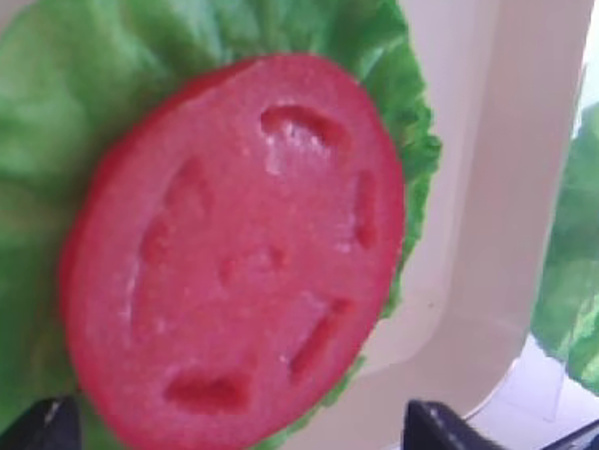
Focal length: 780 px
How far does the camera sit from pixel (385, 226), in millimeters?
about 165 mm
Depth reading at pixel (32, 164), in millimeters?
about 123 mm
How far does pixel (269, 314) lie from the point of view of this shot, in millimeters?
about 151 mm
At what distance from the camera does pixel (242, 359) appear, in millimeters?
about 150 mm
